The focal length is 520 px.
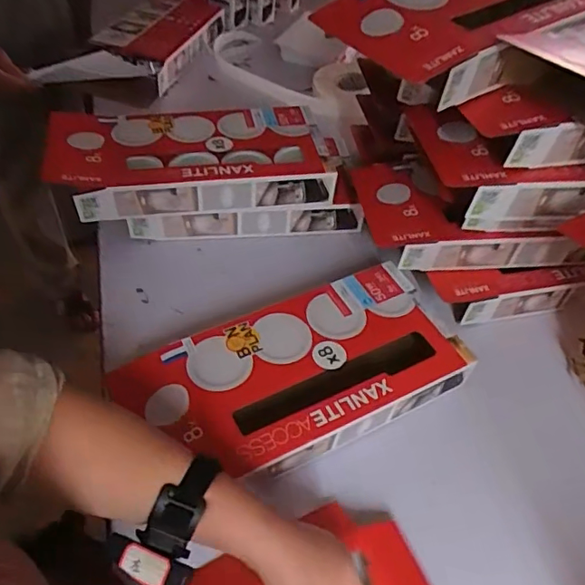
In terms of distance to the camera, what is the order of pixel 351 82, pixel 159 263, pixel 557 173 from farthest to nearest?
pixel 351 82 > pixel 159 263 > pixel 557 173

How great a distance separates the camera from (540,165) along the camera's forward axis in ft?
1.863

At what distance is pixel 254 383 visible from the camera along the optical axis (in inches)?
22.71

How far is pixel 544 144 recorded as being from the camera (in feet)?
1.788

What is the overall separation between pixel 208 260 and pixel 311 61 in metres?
0.732

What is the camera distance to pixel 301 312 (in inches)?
25.31

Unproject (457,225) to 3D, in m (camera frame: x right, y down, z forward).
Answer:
(0.214, -0.088, 0.676)

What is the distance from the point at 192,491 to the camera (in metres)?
0.398

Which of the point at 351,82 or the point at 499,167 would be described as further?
the point at 351,82

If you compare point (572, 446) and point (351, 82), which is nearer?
point (572, 446)

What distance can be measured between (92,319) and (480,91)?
1425 mm

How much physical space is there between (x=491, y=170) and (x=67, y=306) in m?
1.459

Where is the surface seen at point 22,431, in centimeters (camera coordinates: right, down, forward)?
(-18.4, 9.5, 35.5)

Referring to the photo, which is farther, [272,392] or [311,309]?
[311,309]

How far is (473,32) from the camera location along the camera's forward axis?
1.756 ft

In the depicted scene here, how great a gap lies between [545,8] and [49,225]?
1328mm

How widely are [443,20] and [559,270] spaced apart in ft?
1.246

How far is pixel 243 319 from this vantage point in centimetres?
63.3

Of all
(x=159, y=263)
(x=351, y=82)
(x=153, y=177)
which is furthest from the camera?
(x=351, y=82)

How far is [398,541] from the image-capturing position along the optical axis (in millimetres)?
503

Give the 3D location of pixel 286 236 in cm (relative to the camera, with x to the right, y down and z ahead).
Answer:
(-0.9, -8.9, 83.7)

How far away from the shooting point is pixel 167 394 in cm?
56.7

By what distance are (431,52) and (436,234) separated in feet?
0.788
